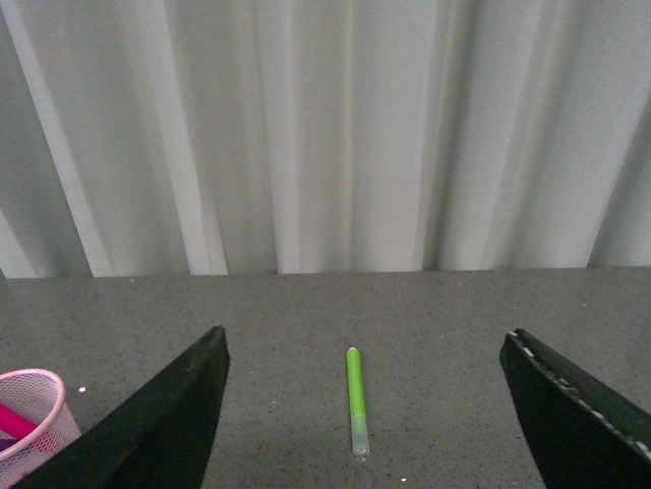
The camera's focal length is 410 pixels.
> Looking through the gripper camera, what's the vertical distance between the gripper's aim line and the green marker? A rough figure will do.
Should be 28 cm down.
